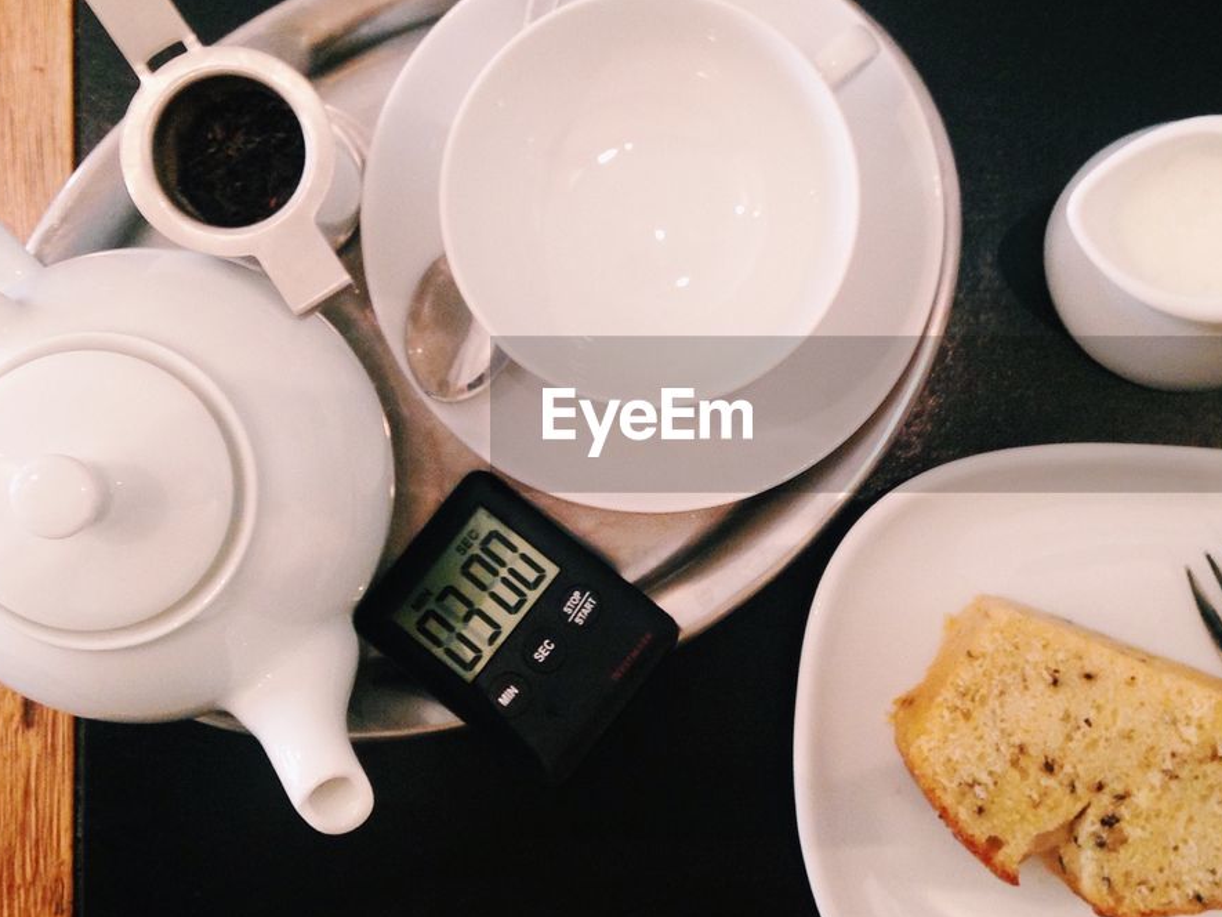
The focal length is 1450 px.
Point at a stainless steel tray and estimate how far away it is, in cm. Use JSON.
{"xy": [427, 453], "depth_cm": 40.2}
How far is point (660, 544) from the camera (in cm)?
40.2
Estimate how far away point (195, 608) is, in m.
0.313
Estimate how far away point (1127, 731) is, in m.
0.385
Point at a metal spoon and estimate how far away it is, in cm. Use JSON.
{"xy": [438, 298], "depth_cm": 38.3}
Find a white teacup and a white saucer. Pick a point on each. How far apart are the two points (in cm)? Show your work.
White teacup: pixel (653, 192), depth ~ 38.2 cm
White saucer: pixel (876, 256), depth ~ 38.9 cm
Offset in the image plane ~ 6.1 cm
Depth offset = 38.9 - 38.2 = 0.7 cm
Straight-line distance = sqrt(offset in the image plane**2 + depth offset**2) = sqrt(6.1**2 + 0.7**2) = 6.1 cm
